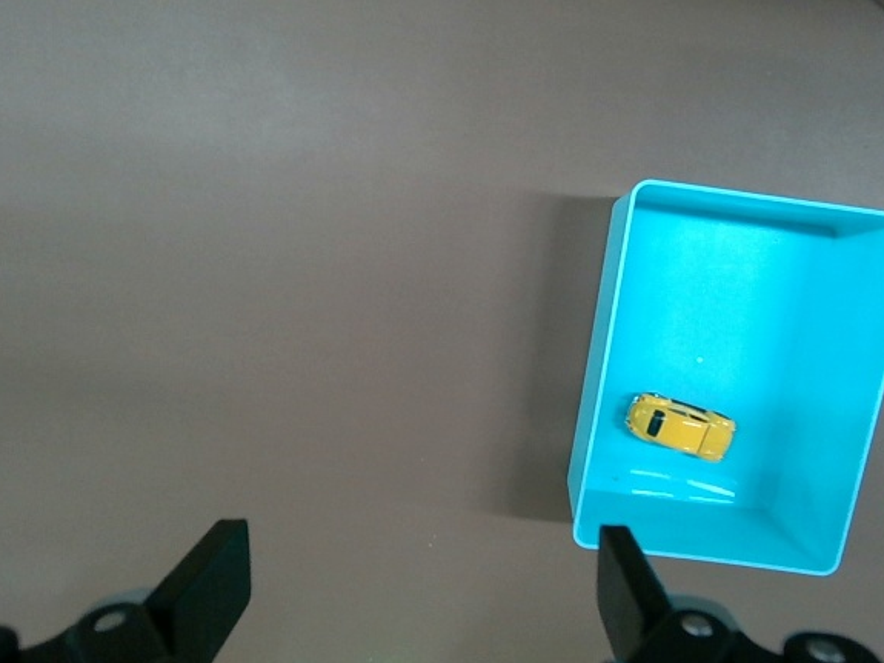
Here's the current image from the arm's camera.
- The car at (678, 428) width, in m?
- 0.044 m.
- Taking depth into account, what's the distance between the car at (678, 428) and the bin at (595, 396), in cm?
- 13.4 cm.
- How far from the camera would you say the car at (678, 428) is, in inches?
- 22.9 in.
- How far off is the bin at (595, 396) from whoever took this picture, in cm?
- 50.2 cm.
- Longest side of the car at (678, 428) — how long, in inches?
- 4.1 in.
